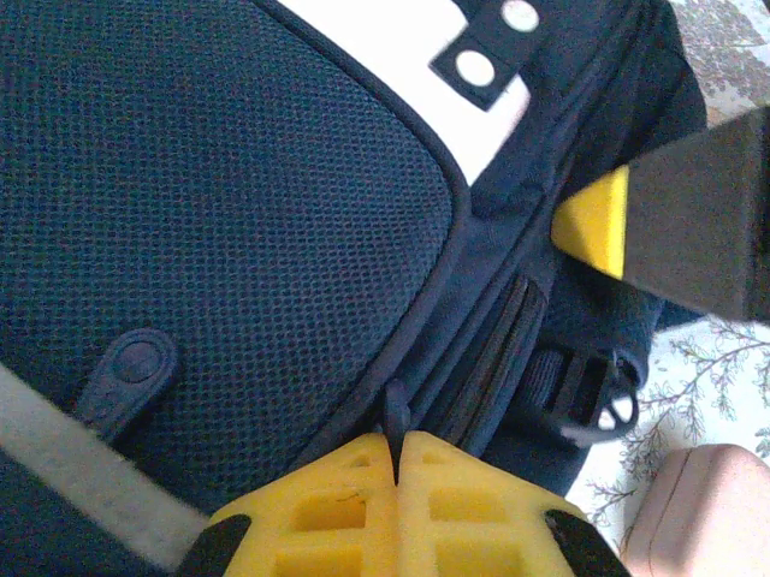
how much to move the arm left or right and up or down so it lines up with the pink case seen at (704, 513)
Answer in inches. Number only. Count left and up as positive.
[-4, -3]
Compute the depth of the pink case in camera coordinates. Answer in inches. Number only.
7
